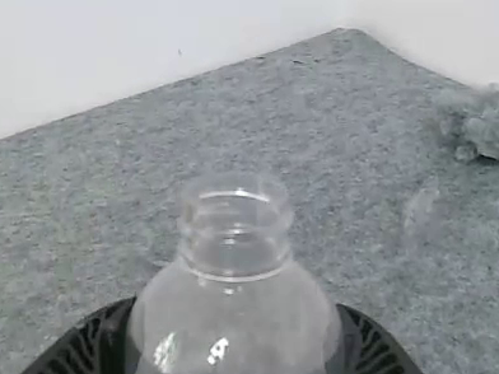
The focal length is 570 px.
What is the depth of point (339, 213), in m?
0.387
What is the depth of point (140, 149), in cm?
46.8
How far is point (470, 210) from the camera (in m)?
0.381
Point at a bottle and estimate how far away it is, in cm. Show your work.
Pixel: (234, 351)
Edges: (126, 339), (340, 339)
Size in pixels = 340 − 126 = 214 px
Actual size ≈ 4.2 cm
Depth = focal length × actual size ÷ size in pixels = 570 × 4.2 ÷ 214 = 11.2 cm
